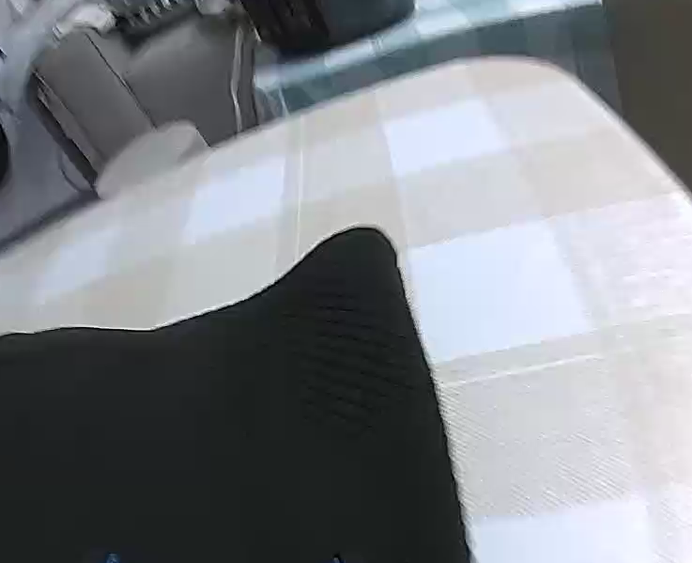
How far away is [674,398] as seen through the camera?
0.191m

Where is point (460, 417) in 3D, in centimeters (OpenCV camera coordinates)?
(4.5, 5.0, 21.5)

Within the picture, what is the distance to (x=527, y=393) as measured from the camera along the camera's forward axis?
0.214 m

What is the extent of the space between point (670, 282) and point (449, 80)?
263 mm

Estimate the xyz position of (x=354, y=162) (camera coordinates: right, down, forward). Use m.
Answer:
(0.008, -0.081, 0.388)

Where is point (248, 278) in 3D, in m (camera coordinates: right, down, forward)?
(-0.055, -0.002, 0.325)

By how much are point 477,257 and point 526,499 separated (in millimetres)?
129

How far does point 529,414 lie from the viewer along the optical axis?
0.677 ft

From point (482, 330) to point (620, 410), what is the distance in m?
0.070

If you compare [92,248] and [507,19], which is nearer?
[92,248]

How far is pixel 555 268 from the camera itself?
0.848 feet

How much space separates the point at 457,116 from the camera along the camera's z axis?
1.281 ft

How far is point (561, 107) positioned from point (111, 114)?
1566 millimetres

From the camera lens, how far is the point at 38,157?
6.015ft

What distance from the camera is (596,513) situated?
0.170 metres

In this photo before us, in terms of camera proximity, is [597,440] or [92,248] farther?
[92,248]

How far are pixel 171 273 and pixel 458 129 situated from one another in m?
0.214

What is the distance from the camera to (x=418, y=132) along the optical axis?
1.280 feet

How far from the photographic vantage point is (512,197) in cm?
30.6

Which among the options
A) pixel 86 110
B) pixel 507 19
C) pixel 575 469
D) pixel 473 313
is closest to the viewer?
pixel 575 469

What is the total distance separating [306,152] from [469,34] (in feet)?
1.762

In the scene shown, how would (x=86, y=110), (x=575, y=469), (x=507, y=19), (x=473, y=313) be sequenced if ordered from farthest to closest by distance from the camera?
(x=86, y=110) → (x=507, y=19) → (x=473, y=313) → (x=575, y=469)

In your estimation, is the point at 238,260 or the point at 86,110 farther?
the point at 86,110
